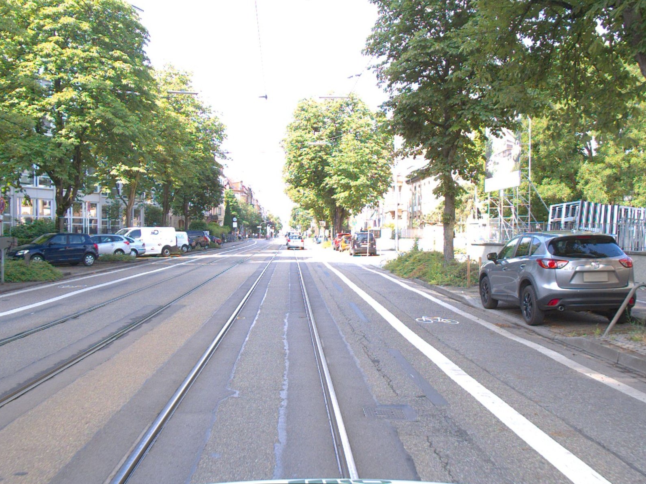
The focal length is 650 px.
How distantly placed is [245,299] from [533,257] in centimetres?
700

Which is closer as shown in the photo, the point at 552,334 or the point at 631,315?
the point at 631,315

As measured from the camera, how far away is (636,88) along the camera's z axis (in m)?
9.71

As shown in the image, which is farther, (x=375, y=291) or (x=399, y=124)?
(x=399, y=124)

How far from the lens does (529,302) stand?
12.5 metres

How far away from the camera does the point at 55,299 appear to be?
54.8ft

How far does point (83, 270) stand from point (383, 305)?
19.5 m

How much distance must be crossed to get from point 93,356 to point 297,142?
59.3 m

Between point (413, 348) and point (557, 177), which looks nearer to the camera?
point (413, 348)

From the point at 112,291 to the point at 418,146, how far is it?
11.5 m

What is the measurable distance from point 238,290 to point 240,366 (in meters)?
11.3

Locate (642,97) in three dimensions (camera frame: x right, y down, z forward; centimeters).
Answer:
(466, -202, 965)

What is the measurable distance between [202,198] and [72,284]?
51433 millimetres

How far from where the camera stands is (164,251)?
44541 mm

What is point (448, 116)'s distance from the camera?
24.0m

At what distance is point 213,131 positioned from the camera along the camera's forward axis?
5767 cm

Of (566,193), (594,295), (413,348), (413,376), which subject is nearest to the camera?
(413,376)

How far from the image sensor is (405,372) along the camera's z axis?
7604 millimetres

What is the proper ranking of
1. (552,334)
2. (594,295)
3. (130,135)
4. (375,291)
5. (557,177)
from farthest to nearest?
(557,177) → (130,135) → (375,291) → (594,295) → (552,334)

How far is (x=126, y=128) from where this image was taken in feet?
97.5

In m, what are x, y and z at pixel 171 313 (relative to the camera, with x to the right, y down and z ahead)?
(-3.09, 1.40, 13.25)

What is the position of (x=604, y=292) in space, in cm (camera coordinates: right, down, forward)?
(477, 81, 1118)

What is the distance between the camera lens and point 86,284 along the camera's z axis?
2176 cm
